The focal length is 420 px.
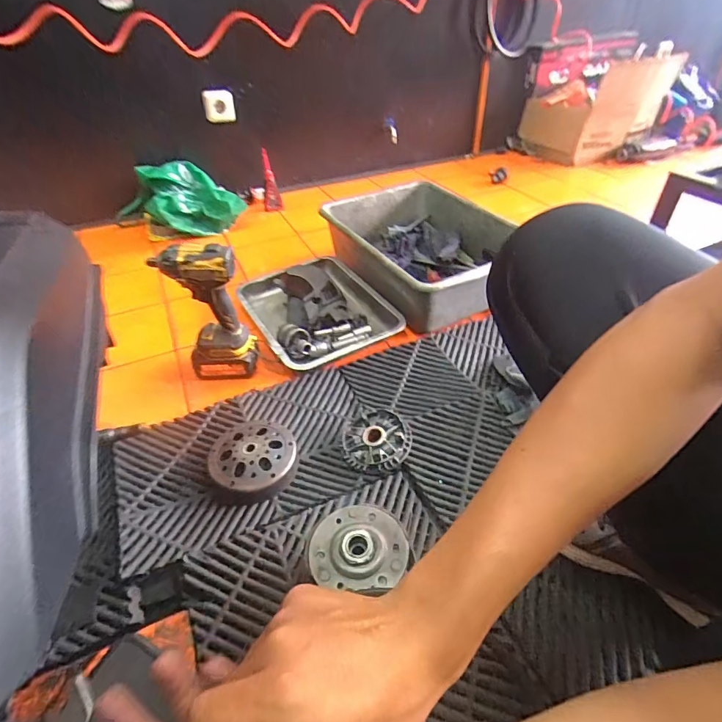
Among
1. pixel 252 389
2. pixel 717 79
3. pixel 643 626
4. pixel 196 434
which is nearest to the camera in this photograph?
pixel 643 626

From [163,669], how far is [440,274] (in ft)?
2.784

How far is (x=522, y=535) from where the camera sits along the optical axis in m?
0.231

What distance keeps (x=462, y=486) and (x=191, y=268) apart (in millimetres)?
518

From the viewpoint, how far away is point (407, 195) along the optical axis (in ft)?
3.438

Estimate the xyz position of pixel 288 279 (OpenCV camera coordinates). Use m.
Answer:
(-0.159, -0.179, 0.927)

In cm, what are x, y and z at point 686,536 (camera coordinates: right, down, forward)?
(35.1, 18.9, 45.4)

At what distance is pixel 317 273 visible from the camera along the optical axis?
927mm

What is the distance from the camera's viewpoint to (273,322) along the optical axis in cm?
96.0

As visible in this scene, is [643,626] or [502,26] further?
[502,26]

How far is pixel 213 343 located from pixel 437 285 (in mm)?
408

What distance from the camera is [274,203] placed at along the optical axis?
4.306 ft

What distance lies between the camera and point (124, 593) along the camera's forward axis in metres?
0.511

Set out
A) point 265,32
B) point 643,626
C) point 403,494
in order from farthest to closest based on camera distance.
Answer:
point 265,32 → point 403,494 → point 643,626

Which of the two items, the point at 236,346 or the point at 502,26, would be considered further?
the point at 502,26

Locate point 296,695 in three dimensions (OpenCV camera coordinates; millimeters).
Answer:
(-29, 150, 189)

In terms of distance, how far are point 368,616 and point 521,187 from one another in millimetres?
1464

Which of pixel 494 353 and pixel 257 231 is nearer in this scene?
pixel 494 353

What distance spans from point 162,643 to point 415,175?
145.9 centimetres

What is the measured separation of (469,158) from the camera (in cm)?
144.4

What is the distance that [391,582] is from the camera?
1.484ft

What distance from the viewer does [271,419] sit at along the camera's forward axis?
715 millimetres

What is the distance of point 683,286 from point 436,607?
23.4 cm
